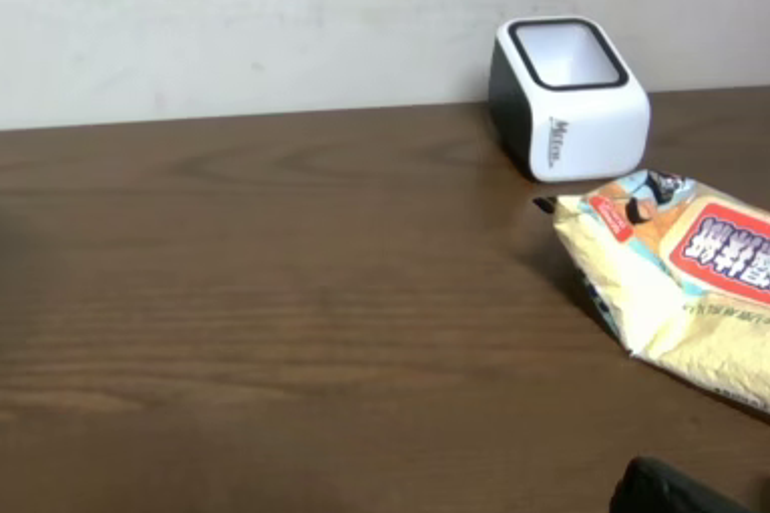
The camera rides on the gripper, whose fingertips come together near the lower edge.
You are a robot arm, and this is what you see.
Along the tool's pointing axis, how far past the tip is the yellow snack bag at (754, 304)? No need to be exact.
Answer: 8 inches.
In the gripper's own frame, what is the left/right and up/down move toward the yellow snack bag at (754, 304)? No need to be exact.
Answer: Right by 9 inches, down by 3 inches.
